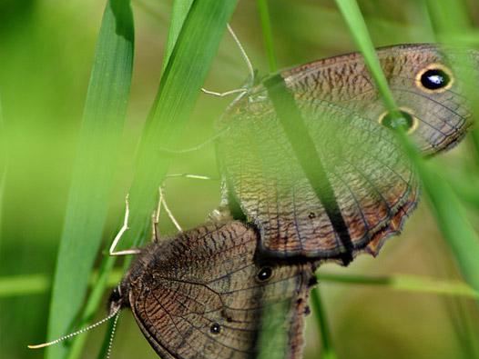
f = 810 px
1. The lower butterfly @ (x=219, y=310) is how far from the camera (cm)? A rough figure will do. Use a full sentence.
The lower butterfly @ (x=219, y=310) has a depth from the camera of 9 cm.
